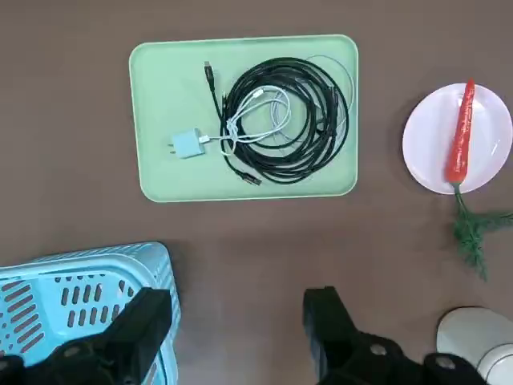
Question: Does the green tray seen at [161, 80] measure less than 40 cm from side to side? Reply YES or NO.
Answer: YES

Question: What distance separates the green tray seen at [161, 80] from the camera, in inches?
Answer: About 20.5 in.

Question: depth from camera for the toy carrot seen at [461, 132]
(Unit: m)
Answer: Roughly 0.511 m from the viewpoint.

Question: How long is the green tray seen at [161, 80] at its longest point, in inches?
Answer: It comes to about 15.1 in.

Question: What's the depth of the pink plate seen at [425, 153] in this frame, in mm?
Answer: The pink plate seen at [425, 153] sits about 532 mm away.

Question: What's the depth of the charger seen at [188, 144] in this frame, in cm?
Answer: Close to 52.8 cm.

